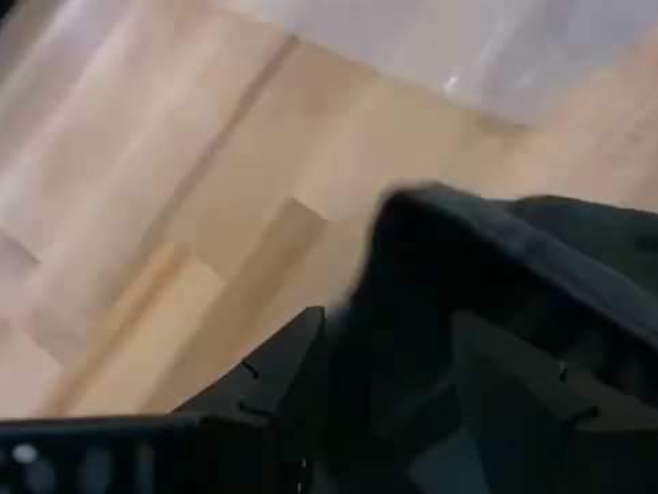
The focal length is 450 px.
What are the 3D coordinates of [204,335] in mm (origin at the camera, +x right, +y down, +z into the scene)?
(-63, 45, 228)

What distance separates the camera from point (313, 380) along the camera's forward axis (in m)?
0.08

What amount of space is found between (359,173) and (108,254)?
0.452 feet

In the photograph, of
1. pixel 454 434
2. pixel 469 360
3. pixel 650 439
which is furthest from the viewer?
pixel 454 434

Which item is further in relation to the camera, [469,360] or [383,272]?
[383,272]

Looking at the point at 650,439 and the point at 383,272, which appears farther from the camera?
the point at 383,272

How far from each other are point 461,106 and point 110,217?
194 millimetres

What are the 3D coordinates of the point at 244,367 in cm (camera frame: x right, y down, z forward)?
(-1.4, 2.0, 7.4)

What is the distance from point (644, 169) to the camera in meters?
0.22

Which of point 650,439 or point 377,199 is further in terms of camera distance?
point 377,199

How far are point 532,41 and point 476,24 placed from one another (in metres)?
0.03

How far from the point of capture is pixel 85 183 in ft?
0.80

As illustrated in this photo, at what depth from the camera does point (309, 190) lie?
23.2 cm

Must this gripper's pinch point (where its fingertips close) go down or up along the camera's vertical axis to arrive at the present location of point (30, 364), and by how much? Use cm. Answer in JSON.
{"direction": "down", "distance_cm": 4.0}

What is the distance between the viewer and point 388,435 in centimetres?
20.5

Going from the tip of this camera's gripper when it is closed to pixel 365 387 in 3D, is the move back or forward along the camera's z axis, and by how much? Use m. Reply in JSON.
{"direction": "forward", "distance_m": 0.100}

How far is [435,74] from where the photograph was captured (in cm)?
23.2

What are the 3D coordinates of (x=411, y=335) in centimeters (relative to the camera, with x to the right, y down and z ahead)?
(3.9, 4.2, 20.6)

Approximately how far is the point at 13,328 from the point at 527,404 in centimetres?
26.0

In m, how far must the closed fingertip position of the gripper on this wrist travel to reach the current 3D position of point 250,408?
0.06

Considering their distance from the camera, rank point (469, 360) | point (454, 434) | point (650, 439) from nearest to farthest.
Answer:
point (650, 439), point (469, 360), point (454, 434)

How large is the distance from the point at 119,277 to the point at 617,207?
0.25 meters

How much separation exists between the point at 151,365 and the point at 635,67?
11.56 inches

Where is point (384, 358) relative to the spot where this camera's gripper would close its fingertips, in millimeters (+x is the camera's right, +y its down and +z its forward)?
(10, 33, 100)

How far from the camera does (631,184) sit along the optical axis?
0.707 ft

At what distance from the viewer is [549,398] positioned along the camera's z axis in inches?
2.50

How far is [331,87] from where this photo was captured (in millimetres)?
237
